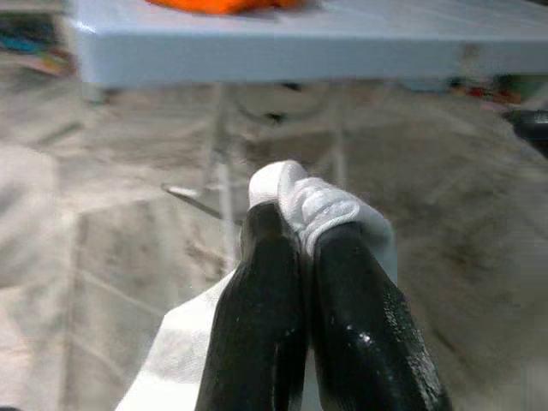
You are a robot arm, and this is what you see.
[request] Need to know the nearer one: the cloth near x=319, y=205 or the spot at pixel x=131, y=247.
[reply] the cloth near x=319, y=205
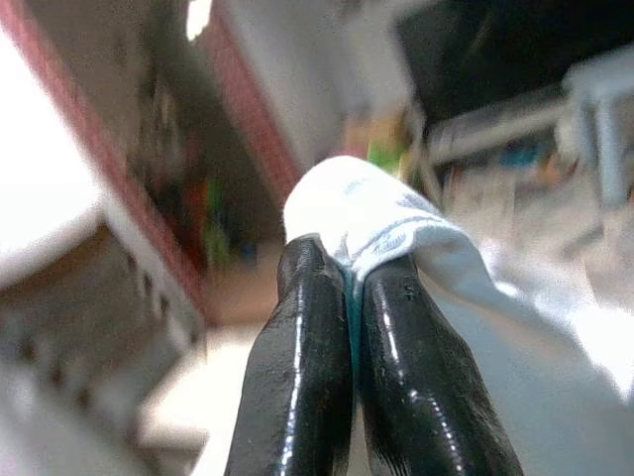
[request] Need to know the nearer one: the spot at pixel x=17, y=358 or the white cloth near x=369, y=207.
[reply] the white cloth near x=369, y=207
